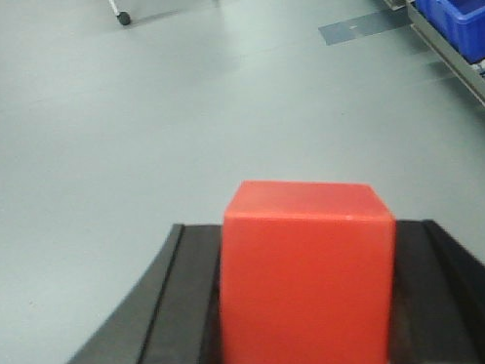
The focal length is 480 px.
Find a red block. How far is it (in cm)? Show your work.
Pixel: (307, 247)
Edge pixels: (221, 278), (391, 278)
Span in the image = 391 - 221 = 170 px
Physical span ~ 3.5 cm
Depth = focal length * physical span / span in the image = 480 * 3.5 / 170 = 9.9 cm
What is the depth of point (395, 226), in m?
0.106
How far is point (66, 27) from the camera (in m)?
2.126
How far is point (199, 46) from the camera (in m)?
1.912
